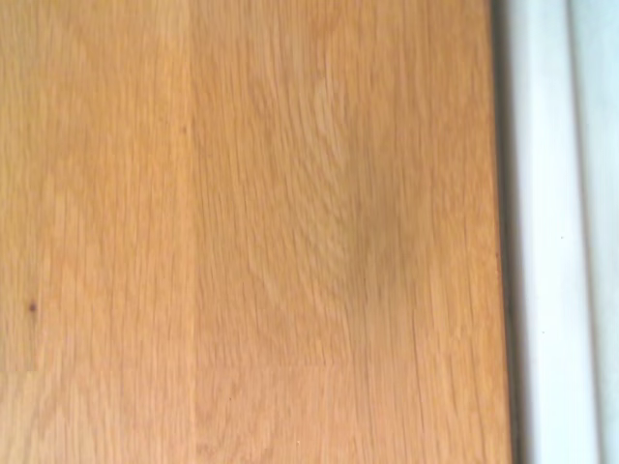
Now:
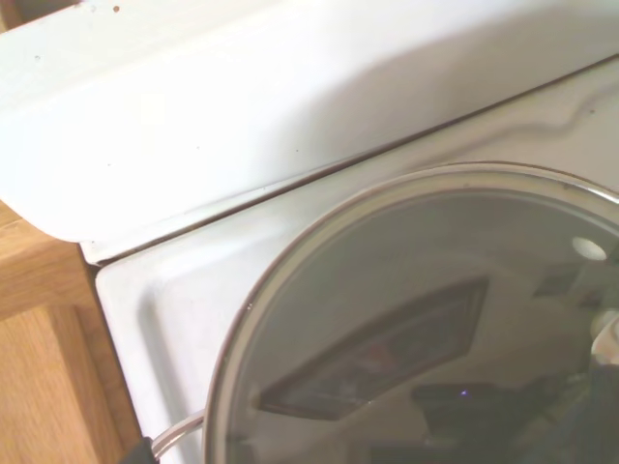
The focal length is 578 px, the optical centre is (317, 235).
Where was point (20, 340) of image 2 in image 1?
out of view
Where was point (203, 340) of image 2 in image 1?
out of view
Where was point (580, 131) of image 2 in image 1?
out of view
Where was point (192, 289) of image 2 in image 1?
out of view
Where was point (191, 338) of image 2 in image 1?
out of view
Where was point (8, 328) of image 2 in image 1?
out of view
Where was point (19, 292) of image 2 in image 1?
out of view
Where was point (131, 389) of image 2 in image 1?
out of view
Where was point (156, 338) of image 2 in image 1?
out of view
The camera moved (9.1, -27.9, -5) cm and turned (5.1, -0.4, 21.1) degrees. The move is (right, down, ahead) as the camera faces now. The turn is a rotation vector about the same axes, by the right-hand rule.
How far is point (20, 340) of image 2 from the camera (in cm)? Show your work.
In image 1: out of view, so can't triangulate
Depth ≈ 27.8 cm
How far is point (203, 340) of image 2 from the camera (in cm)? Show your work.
In image 1: out of view, so can't triangulate
Depth ≈ 28.5 cm
